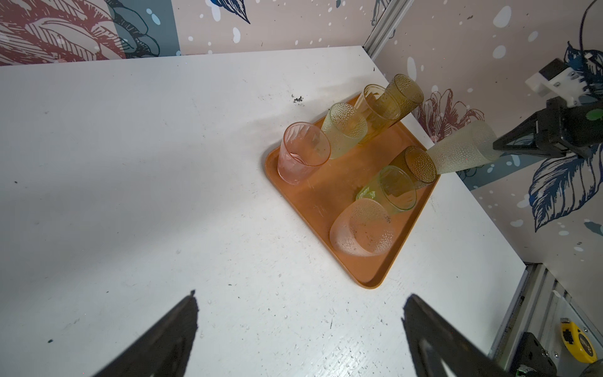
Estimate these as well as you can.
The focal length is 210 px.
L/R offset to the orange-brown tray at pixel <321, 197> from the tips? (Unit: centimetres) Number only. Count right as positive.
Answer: 4.1
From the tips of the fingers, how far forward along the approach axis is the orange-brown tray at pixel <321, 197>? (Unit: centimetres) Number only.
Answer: 26.3
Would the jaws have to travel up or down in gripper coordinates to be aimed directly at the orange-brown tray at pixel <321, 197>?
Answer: down
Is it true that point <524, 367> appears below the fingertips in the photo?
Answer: yes
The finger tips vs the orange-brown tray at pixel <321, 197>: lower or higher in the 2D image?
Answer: lower
